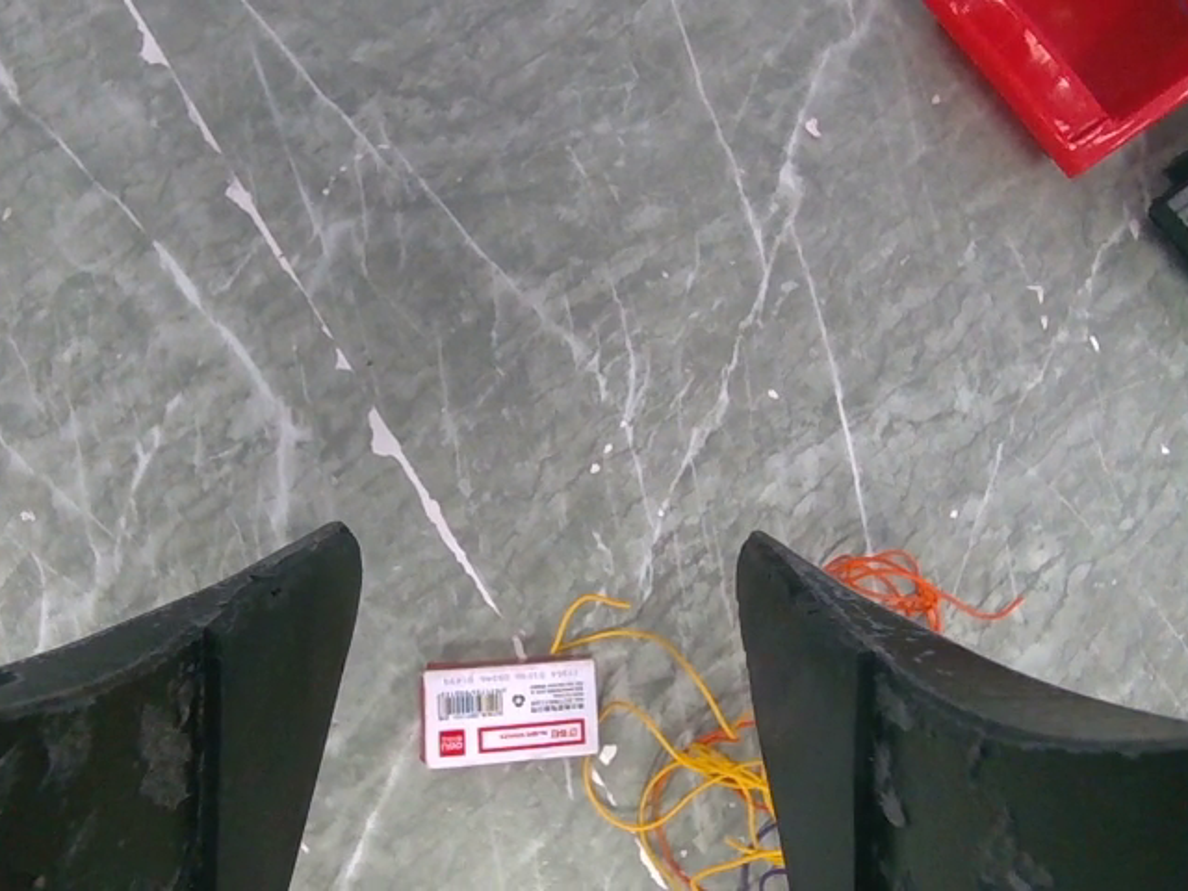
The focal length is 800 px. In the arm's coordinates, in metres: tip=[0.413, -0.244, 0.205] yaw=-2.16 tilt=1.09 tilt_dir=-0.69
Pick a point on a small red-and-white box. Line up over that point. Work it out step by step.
Small red-and-white box: pixel (507, 710)
Spot straight below the gripper: (473, 576)
Gap right in the picture ≈ 0.014 m
Gap up in the picture ≈ -0.053 m
Picture right, in the arm's axes = (cos(yaw), sin(yaw)) = (cos(-2.16), sin(-2.16)) = (-0.556, -0.831)
Picture up, in the arm's axes = (-sin(yaw), cos(yaw)) = (0.831, -0.556)
Move = gap right * picture right + gap up * picture up = 0.014 * (-0.556, -0.831) + (-0.053) * (0.831, -0.556) = (-0.052, 0.018) m
Target = tip + move = (0.413, -0.244) + (-0.052, 0.018) = (0.361, -0.226) m
Distance to move = sqrt((-0.052)^2 + 0.018^2) = 0.055 m
Already lined up (within 0.02 m)? 0.055 >= 0.02, so no
